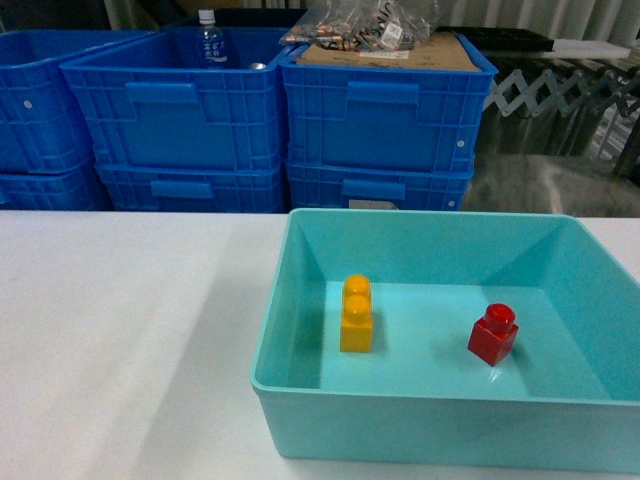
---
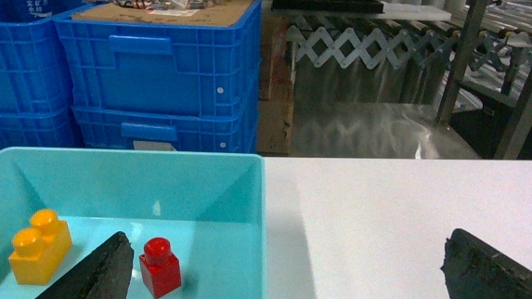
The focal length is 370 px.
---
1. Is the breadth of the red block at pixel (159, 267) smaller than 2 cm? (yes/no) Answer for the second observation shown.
no
